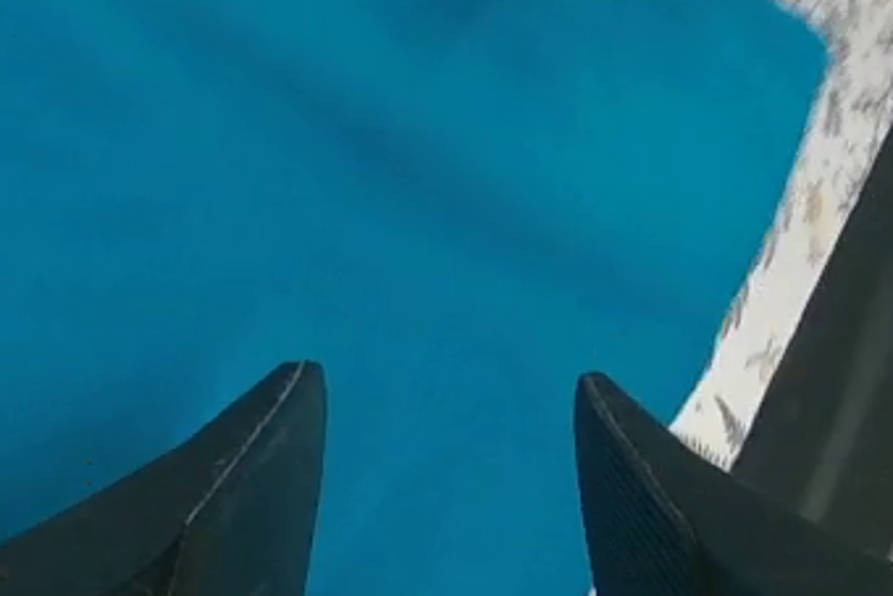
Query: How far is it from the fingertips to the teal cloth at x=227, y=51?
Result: Around 9.0 centimeters to the teal cloth at x=227, y=51.
